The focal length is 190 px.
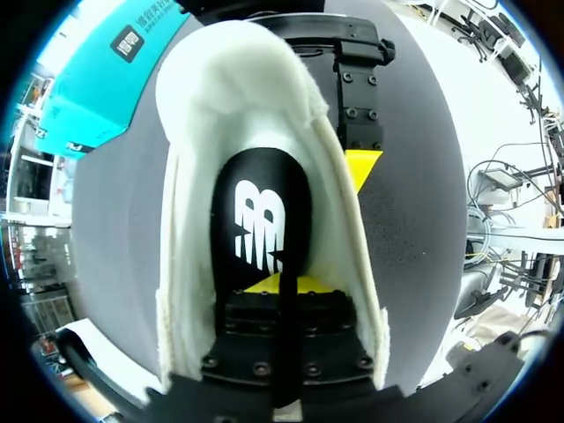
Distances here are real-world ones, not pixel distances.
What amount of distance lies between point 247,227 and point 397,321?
15.5cm

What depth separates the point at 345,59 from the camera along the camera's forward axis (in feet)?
0.231

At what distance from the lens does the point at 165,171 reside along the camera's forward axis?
0.514 feet

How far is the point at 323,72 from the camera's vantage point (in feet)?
0.468

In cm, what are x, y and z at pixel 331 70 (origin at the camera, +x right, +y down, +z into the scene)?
(4.5, -13.4, 14.2)

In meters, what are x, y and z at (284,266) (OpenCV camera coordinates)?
(-0.001, 0.035, 0.106)

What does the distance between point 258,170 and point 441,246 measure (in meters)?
0.166

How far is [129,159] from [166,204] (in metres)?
0.193

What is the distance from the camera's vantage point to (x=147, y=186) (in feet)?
0.523

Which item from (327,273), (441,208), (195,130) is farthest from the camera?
(441,208)

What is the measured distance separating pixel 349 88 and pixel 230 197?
3.46 inches

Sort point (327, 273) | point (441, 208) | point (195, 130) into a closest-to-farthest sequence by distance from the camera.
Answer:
point (195, 130) < point (327, 273) < point (441, 208)

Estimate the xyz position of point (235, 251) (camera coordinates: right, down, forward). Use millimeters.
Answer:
(-30, 26, 105)

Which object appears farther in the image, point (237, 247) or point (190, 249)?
point (237, 247)

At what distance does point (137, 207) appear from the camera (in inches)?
6.31

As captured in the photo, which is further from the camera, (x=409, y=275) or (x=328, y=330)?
(x=409, y=275)

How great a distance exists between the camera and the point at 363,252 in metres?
0.063

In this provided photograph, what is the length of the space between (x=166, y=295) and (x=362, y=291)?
0.254 ft

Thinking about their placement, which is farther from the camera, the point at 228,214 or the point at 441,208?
the point at 441,208

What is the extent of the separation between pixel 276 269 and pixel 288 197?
1.69 inches

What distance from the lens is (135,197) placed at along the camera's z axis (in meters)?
0.162

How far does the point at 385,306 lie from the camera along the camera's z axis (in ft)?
0.411

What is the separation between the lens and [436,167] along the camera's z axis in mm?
125
